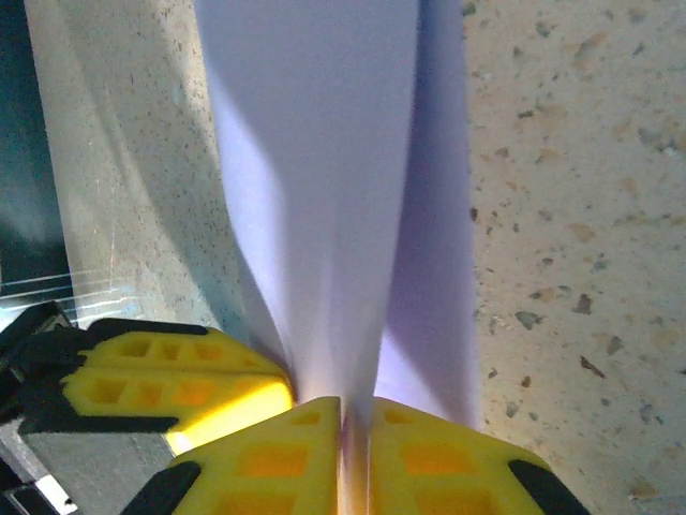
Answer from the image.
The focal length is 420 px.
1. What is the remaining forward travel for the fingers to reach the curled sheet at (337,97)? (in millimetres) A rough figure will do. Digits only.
43
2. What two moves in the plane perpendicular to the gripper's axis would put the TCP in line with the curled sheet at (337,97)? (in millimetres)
3 left, 63 up
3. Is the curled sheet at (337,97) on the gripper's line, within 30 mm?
no
